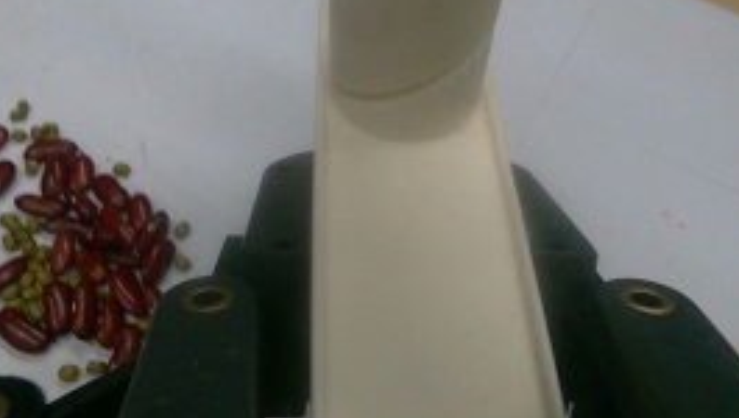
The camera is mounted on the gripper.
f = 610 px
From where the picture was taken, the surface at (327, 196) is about 8.7 centimetres away.
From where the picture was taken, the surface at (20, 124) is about 20.1 centimetres away.
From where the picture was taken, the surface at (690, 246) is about 22.8 centimetres away.
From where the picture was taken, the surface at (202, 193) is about 19.8 centimetres away.
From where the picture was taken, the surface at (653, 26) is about 32.1 centimetres away.
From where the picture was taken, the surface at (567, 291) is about 8.1 centimetres away.
